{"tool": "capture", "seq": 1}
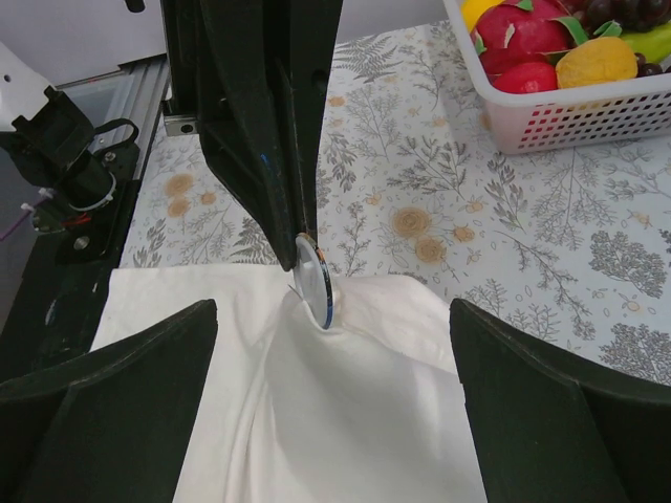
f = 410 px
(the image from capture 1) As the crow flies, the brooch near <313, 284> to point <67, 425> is 111 millimeters.
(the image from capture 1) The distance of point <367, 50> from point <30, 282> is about 556 millimeters.
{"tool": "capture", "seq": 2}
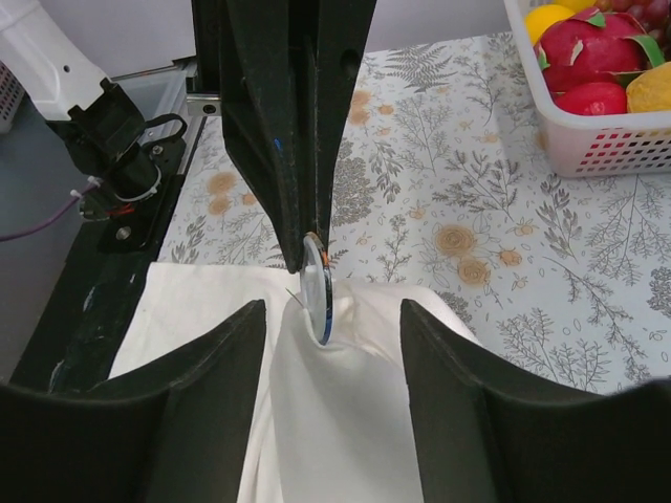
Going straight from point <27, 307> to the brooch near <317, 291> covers 490 millimeters.
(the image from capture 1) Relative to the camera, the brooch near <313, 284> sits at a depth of 172 millimeters.
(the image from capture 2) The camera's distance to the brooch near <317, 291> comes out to 147 millimeters.
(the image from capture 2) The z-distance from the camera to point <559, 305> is 358 millimeters.
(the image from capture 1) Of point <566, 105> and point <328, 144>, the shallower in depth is point <566, 105>.
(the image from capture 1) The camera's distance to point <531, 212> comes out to 414 millimeters.
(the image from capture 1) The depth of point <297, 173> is 176 millimeters.
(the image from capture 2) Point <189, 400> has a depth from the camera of 72 millimeters.
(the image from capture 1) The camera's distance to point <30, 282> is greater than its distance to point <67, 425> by 419 millimeters.
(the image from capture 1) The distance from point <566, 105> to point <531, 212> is 104 millimeters.
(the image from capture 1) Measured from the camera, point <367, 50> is 623 millimeters away.
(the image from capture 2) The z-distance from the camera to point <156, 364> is 87 millimeters.
